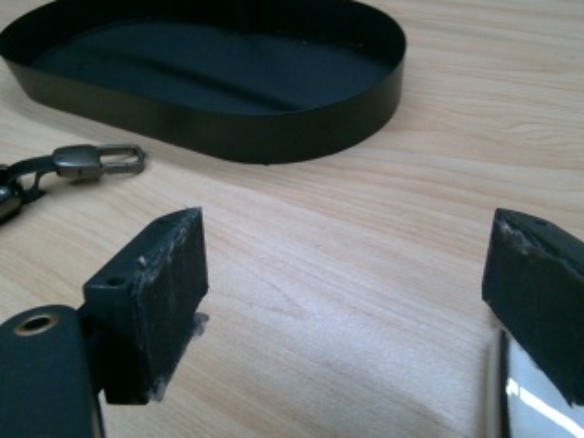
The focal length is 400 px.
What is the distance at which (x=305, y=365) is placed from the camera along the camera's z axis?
0.442ft

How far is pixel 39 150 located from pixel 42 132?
0.020 meters

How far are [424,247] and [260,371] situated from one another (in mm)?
82

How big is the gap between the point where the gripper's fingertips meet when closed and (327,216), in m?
0.069

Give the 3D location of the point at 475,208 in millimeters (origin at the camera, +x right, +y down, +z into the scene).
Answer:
(83, -4, 174)

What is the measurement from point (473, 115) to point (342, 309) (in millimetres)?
148

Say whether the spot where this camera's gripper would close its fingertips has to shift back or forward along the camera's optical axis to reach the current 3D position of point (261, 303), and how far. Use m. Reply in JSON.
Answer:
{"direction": "forward", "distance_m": 0.041}

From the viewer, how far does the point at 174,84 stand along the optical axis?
0.907 feet

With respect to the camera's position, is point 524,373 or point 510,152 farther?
point 510,152

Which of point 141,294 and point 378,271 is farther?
point 378,271

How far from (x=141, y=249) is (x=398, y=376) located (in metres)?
0.094

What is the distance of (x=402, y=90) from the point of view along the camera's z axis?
0.249m

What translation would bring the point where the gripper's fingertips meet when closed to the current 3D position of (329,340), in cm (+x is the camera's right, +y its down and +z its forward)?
(-0.2, 3.7, 2.8)

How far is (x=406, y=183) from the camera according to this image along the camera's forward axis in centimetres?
19.0

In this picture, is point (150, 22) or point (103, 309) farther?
point (150, 22)

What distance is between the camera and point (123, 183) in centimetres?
21.1

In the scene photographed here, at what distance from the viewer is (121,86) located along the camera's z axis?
0.924 feet

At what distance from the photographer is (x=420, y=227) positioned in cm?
17.0

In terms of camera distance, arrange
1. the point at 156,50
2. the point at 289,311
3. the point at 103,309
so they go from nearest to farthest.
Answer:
the point at 103,309 → the point at 289,311 → the point at 156,50

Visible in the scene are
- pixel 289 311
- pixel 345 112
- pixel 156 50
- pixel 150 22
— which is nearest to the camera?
pixel 289 311

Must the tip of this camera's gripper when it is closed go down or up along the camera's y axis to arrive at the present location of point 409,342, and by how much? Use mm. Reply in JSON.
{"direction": "down", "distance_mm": 37}

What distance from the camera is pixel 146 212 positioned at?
19.4 cm

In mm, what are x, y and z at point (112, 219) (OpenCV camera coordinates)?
(-85, 0, 193)

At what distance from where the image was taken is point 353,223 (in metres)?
0.176

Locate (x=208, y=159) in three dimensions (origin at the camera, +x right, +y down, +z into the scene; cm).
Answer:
(-4.5, -3.2, 21.8)

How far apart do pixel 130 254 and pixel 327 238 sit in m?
0.105

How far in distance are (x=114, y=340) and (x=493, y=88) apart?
0.836ft
